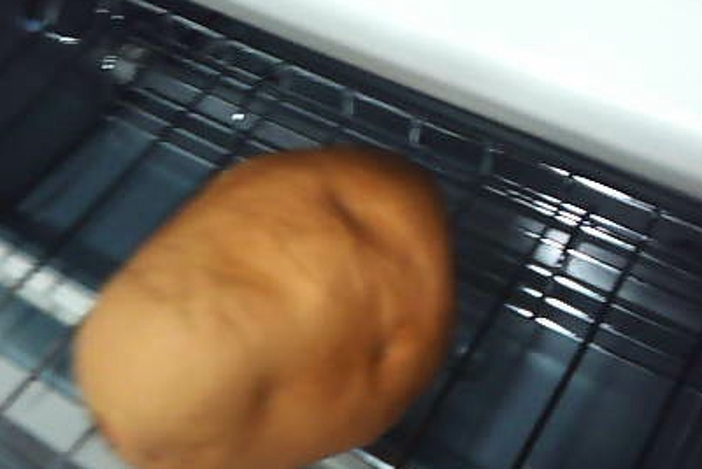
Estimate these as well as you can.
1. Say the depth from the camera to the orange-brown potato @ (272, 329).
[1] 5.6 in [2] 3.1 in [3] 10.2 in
[1] 5.6 in
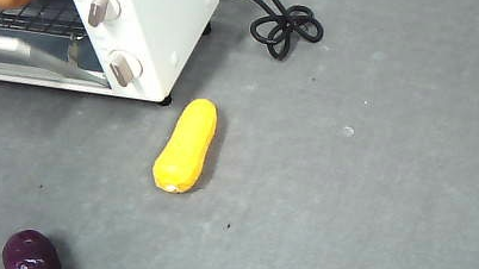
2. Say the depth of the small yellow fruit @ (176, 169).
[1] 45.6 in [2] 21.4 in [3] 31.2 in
[2] 21.4 in
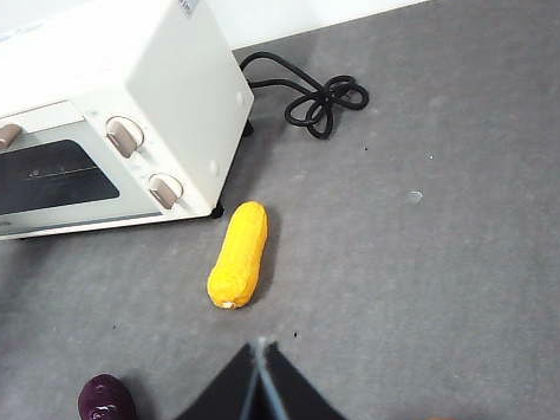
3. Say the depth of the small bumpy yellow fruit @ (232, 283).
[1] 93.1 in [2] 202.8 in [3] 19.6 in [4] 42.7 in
[3] 19.6 in
